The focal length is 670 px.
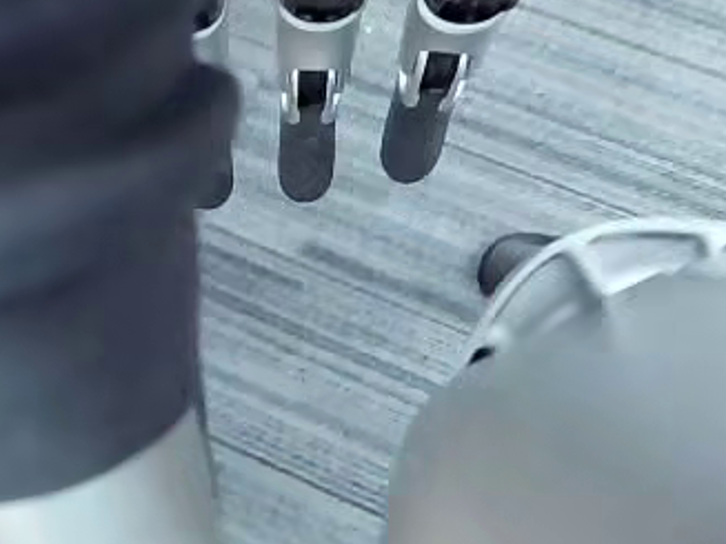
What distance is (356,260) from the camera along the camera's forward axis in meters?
0.60

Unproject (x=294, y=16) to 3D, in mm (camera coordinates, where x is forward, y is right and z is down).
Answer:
(148, -15, -53)

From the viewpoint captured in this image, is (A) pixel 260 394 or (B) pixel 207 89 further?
(A) pixel 260 394

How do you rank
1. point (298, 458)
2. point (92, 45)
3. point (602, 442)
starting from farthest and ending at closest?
point (298, 458) > point (602, 442) > point (92, 45)

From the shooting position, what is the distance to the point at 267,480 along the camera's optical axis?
596 mm

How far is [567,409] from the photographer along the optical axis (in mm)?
152

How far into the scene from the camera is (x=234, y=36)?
23.83 inches

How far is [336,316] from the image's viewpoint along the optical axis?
599mm

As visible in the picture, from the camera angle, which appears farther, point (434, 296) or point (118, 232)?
point (434, 296)

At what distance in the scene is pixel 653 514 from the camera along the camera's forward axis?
0.398ft

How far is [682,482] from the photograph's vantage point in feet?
0.41

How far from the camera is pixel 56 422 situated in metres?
0.04

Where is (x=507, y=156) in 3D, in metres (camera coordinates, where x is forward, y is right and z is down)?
(0.600, 0.114, -0.093)

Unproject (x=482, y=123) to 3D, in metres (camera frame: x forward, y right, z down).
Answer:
(0.601, 0.094, -0.120)

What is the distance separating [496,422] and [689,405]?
39mm

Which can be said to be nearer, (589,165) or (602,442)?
(602,442)

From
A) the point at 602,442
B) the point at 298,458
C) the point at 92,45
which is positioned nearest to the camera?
the point at 92,45

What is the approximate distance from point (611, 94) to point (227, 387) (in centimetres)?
39.7

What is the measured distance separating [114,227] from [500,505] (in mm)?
119

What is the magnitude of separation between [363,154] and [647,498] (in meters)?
0.50

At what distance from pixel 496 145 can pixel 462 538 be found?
0.50 meters

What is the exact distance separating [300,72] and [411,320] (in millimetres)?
438

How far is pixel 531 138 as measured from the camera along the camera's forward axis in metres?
0.60
